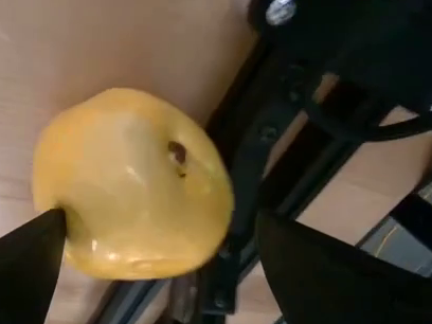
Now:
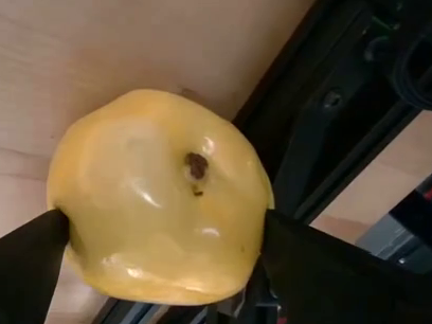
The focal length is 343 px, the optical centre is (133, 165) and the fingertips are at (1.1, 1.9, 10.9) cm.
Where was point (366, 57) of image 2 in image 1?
[292, 97]
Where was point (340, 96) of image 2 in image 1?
[275, 130]
